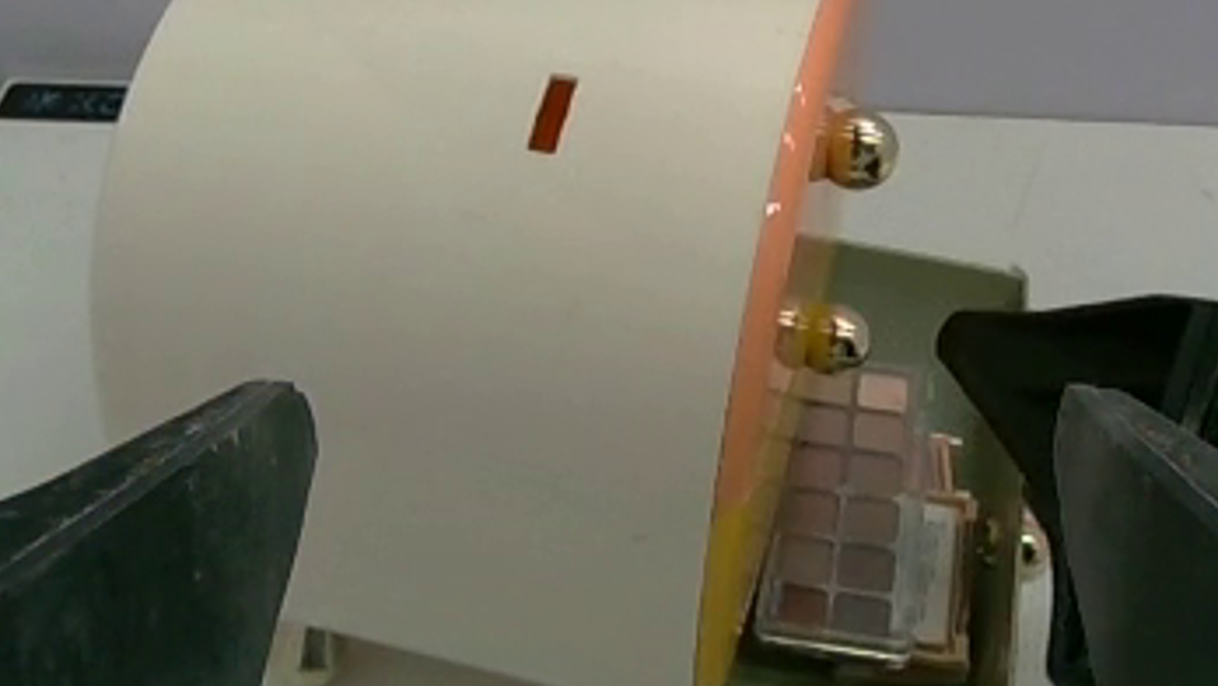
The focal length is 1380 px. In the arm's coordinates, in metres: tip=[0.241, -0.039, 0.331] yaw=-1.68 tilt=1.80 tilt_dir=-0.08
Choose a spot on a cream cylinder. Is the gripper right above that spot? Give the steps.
Cream cylinder: at (467, 152)
Spot straight below the gripper: below the picture
Error right in the picture ≈ -0.051 m
Error up in the picture ≈ 0.168 m
Picture right, in the arm's axes = (cos(yaw), sin(yaw)) = (cos(-1.68), sin(-1.68)) = (-0.109, -0.994)
Picture up, in the arm's axes = (-sin(yaw), cos(yaw)) = (0.994, -0.109)
Move = error right × picture right + error up × picture up = -0.051 × (-0.109, -0.994) + 0.168 × (0.994, -0.109) = (0.173, 0.032) m
New position = tip + move = (0.241, -0.039) + (0.173, 0.032) = (0.414, -0.007) m
Length of the move = √(0.173² + 0.032²) = 0.176 m
Lined up (within 0.02 m)? 0.176 ≥ 0.02, so no
